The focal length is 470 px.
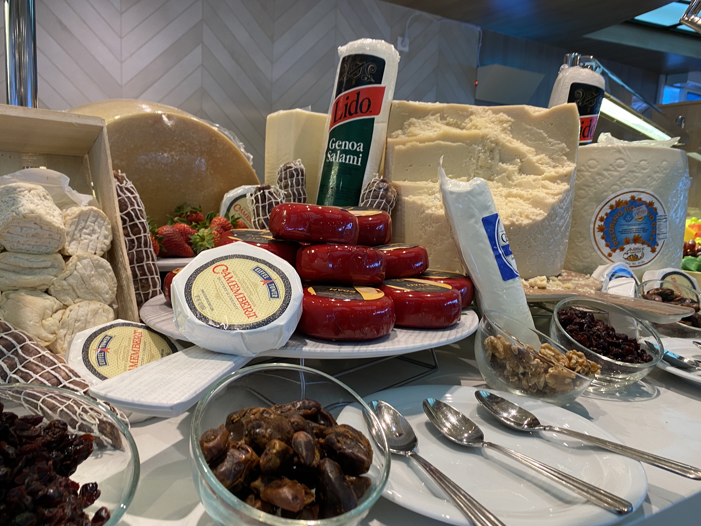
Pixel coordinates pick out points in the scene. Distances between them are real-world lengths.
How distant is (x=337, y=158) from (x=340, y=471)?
2.98ft

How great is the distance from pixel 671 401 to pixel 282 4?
120 inches

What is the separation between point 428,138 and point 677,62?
15.6ft

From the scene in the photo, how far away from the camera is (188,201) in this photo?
4.24 ft

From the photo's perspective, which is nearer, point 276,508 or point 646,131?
point 276,508

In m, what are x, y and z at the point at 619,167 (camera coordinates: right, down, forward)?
(0.74, -0.26, 1.29)

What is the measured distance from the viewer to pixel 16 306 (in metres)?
0.68

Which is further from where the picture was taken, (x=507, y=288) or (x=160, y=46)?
(x=160, y=46)

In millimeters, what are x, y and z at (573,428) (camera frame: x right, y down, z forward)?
(304, 225, 637)

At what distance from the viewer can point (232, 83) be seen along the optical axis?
9.37ft

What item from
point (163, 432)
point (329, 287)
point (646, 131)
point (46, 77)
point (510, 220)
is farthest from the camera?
point (46, 77)

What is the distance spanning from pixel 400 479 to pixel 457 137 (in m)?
0.91

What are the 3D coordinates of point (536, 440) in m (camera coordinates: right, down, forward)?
(0.25, 0.24, 0.62)

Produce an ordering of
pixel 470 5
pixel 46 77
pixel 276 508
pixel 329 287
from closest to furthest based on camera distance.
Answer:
1. pixel 276 508
2. pixel 329 287
3. pixel 46 77
4. pixel 470 5

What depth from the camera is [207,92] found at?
2770mm

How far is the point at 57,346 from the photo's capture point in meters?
0.71

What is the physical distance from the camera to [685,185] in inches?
54.0

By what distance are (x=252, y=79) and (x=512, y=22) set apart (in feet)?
6.62

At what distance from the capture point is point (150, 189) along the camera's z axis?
122 centimetres

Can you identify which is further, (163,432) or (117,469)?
(163,432)

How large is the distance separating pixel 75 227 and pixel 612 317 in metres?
1.02

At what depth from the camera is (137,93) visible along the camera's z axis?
2.54m

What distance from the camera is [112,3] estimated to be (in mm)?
2396
